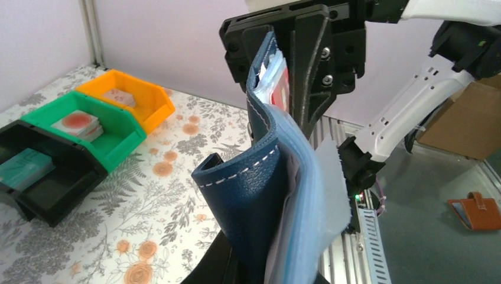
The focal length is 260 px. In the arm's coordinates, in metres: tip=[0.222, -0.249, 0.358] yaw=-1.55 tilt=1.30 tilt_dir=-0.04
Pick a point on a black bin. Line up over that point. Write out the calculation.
Black bin: pixel (53, 207)
Spot straight below the gripper: (256, 233)
Gap right in the picture ≈ -0.257 m
Gap up in the picture ≈ 0.176 m
Picture right, in the arm's axes = (cos(yaw), sin(yaw)) = (cos(-1.55), sin(-1.55)) = (0.021, -1.000)
Picture up, in the arm's axes = (-sin(yaw), cos(yaw)) = (1.000, 0.021)
Move = gap right * picture right + gap up * picture up = -0.257 * (0.021, -1.000) + 0.176 * (1.000, 0.021) = (0.171, 0.261) m
Goal = tip + move = (0.222, -0.249) + (0.171, 0.261) = (0.393, 0.012) m
Length of the move = sqrt(0.171^2 + 0.261^2) = 0.312 m
Lined up before the move (within 0.02 m)? 0.312 >= 0.02, so no
